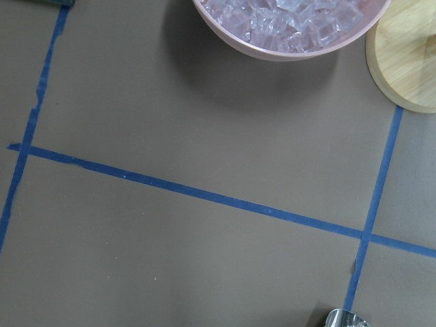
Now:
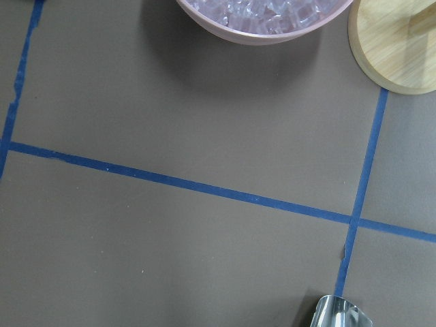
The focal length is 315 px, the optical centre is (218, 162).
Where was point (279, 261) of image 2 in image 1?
[290, 273]
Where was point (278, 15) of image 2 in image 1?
[299, 32]
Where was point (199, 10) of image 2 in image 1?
[222, 25]
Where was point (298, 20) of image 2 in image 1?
[319, 37]
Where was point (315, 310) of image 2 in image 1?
[325, 324]
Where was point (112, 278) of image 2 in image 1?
[124, 284]
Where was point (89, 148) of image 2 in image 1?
[107, 155]
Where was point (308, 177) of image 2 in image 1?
[322, 191]
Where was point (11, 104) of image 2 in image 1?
[32, 109]
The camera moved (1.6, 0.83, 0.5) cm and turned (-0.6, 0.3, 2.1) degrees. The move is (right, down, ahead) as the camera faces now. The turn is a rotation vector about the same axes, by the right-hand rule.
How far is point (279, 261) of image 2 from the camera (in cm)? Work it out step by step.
Match in image 1: (290, 273)
Lens distortion: small
Without the rotation = (290, 273) rotated by (0.6, -0.3, -2.1) degrees = (292, 267)
Shift in x = 292 - 279 = 13 px
Pixels from centre = 292 - 218 = 74 px
Depth = (focal length * move right - pixels from centre * move ahead) / shift = (315 * 1.6 - 74 * 0.5) / 13 = (504 - 37) / 13 = 467 / 13 = 35.9 cm
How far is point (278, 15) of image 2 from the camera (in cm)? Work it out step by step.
Match in image 1: (299, 32)
Lens distortion: small
Without the rotation = (299, 32) rotated by (0.6, -0.3, -2.1) degrees = (293, 25)
Shift in x = 293 - 278 = 15 px
Pixels from centre = 293 - 218 = 75 px
Depth = (focal length * move right - pixels from centre * move ahead) / shift = (315 * 1.6 - 75 * 0.5) / 15 = (504 - 37.5) / 15 = 466.5 / 15 = 31.1 cm
